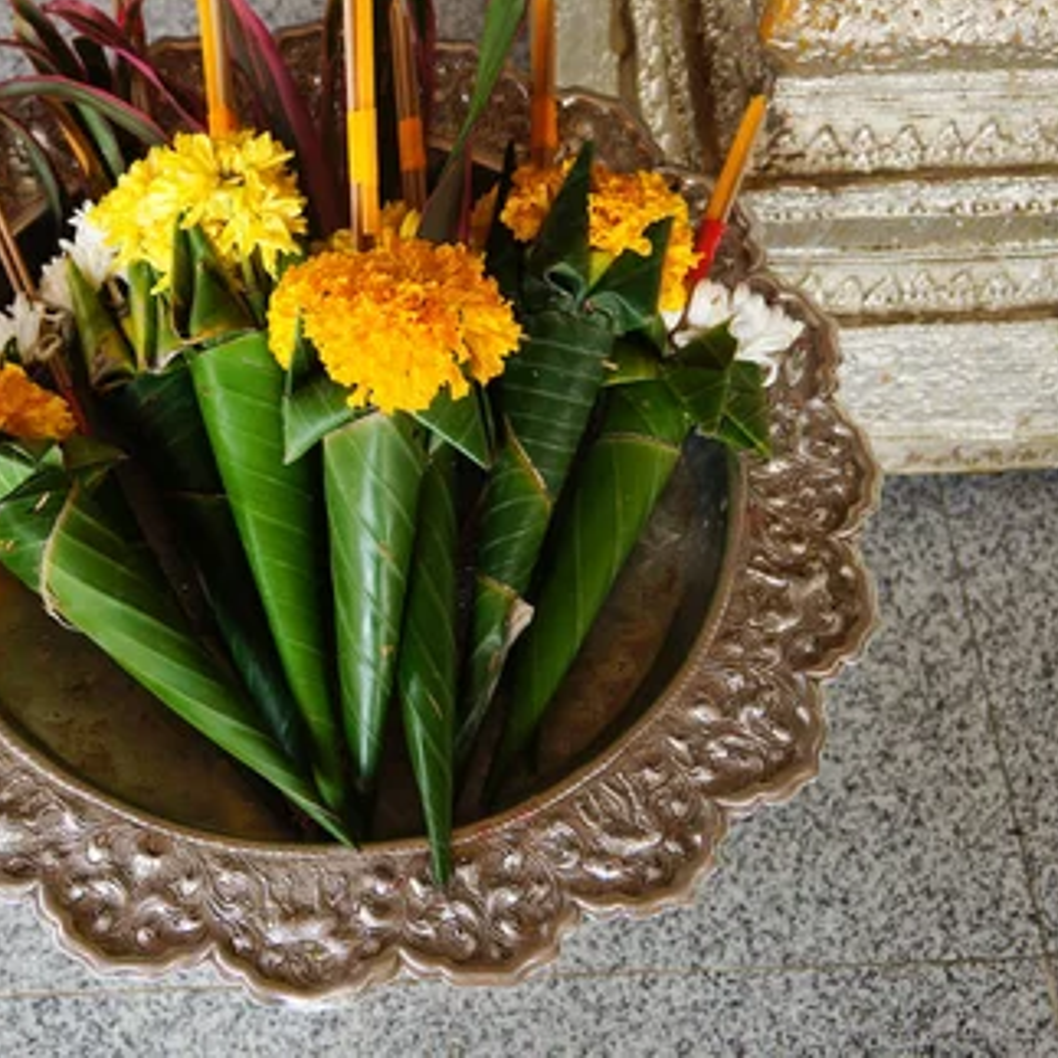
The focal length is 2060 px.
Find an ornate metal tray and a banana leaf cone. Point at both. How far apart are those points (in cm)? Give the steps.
Ornate metal tray: pixel (178, 807), depth ≈ 74.7 cm
Banana leaf cone: pixel (276, 532), depth ≈ 73.7 cm
Offset across the image ≈ 10.7 cm
Depth offset = 74.7 - 73.7 = 1.0 cm
Distance = √(offset across the image² + depth offset²) = √(10.7² + 1.0²) = 10.7 cm
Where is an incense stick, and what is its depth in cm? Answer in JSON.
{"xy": [361, 96], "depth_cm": 64.8}
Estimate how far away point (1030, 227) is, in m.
0.97
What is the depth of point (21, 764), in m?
0.71
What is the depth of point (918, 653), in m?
1.11
